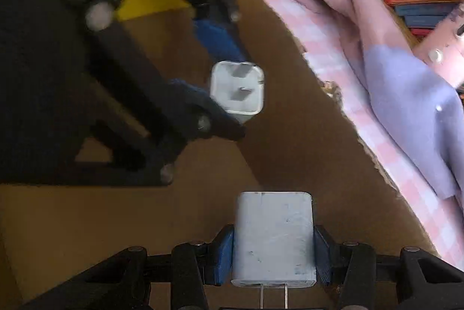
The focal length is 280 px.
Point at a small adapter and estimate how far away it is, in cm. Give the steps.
Position in the image: (237, 91)
Edge pixels: (235, 119), (237, 62)
Size in pixels = √((237 − 235)² + (119 − 62)²) = 57 px
Actual size ≈ 2.9 cm
Distance from the camera = focal length × actual size ÷ size in pixels = 280 × 2.9 ÷ 57 = 14.2 cm
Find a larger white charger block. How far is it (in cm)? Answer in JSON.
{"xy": [274, 237], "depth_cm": 12.9}
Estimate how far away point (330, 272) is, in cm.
9.2
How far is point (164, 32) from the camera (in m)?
0.157
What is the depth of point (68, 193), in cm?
16.4
